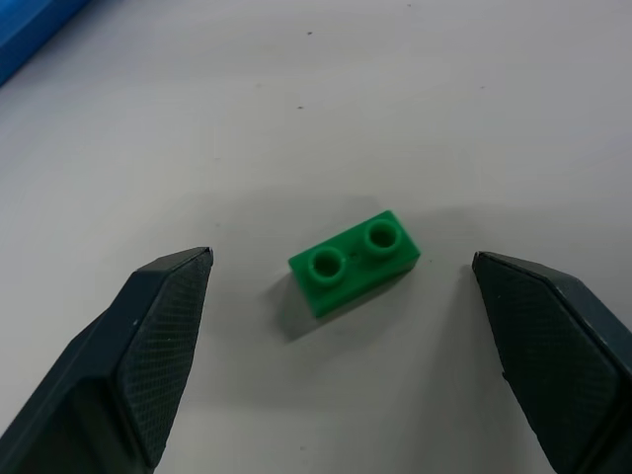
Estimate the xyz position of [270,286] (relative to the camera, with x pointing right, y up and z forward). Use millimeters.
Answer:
(-12, -13, 107)

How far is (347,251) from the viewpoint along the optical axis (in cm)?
9.6

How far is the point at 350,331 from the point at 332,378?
13mm

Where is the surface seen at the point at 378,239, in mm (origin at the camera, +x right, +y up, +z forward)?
(16, 0, 98)

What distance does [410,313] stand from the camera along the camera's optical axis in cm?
10.1

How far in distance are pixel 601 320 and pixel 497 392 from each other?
3.6 centimetres

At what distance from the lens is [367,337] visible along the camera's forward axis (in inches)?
3.93

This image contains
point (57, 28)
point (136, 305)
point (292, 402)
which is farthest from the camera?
point (57, 28)

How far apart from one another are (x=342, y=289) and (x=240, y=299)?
3.0cm

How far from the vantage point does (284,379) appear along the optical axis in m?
0.096

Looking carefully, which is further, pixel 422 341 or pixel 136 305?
pixel 422 341

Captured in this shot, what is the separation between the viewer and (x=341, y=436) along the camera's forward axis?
0.089 meters

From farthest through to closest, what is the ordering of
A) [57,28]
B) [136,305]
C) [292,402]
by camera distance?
[57,28]
[292,402]
[136,305]

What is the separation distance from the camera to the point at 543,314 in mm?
71

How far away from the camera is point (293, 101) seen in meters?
0.133

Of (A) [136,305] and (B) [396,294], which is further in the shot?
(B) [396,294]

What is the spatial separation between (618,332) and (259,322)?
3.01 inches

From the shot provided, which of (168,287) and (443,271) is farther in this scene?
(443,271)

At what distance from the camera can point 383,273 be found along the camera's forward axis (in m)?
0.094

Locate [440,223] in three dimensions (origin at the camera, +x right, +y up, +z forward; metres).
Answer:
(0.035, 0.004, 0.110)

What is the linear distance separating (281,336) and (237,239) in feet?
0.102

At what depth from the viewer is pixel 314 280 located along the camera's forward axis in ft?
0.300
